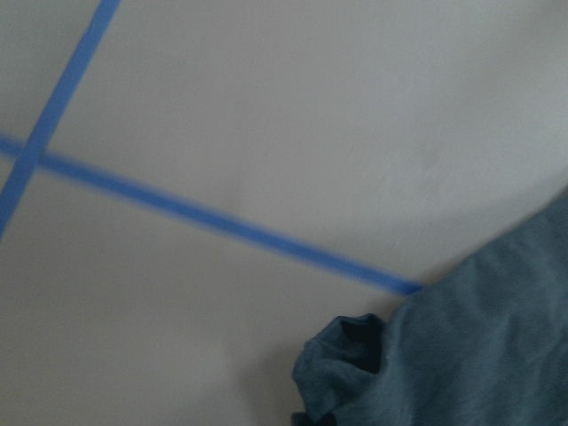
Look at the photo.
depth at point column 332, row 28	11.5 inches
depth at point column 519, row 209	11.5 inches
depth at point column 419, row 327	9.6 inches
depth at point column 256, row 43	10.8 inches
